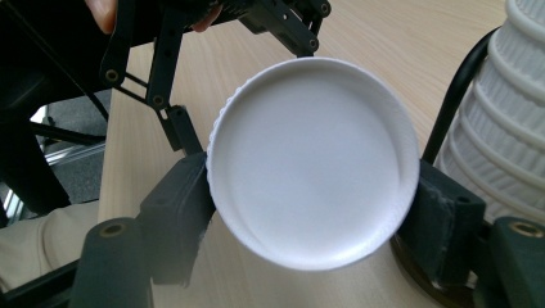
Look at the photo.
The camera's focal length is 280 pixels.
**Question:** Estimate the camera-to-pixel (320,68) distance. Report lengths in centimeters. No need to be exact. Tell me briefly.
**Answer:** Roughly 8 cm.

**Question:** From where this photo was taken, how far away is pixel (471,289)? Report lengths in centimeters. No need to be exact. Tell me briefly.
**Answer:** About 15 cm.

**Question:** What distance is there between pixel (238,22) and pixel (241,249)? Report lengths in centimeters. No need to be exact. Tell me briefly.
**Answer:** About 40 cm, straight-line.

